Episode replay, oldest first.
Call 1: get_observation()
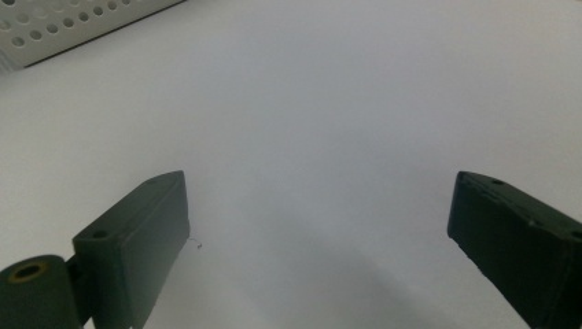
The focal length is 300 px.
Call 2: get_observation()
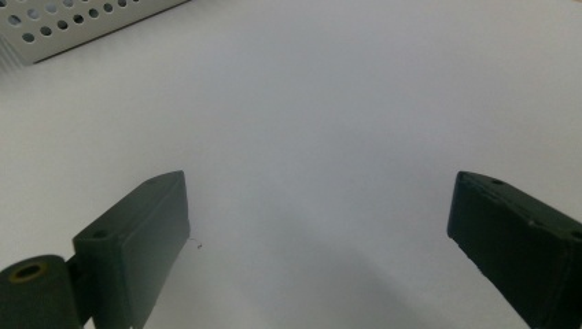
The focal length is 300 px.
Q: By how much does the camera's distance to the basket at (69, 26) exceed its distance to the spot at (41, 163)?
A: 84 millimetres
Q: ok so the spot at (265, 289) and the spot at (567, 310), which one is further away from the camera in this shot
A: the spot at (265, 289)
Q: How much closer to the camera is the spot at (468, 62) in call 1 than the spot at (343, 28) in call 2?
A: 48 millimetres
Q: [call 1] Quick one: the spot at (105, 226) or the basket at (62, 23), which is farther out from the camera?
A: the basket at (62, 23)
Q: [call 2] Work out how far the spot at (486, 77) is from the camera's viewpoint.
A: 219 millimetres
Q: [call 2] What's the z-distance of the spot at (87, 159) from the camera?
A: 198 millimetres
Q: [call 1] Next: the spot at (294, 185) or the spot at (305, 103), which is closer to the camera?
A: the spot at (294, 185)
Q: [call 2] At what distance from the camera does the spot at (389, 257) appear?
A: 142 millimetres
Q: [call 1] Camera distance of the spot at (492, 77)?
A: 219 millimetres
